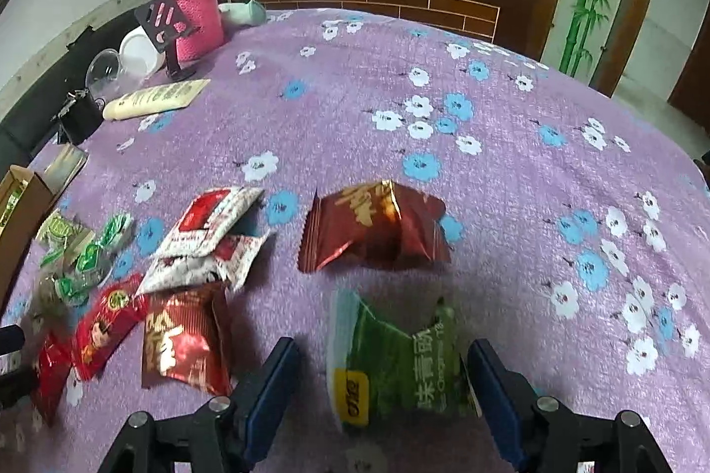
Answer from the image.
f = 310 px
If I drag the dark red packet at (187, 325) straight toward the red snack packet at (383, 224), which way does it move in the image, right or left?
right
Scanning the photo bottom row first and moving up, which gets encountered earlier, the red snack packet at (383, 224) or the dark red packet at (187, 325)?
the dark red packet
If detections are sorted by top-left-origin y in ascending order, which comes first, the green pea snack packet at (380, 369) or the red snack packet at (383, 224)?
the red snack packet
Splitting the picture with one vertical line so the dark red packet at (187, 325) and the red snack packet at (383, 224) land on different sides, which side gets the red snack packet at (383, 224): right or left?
right
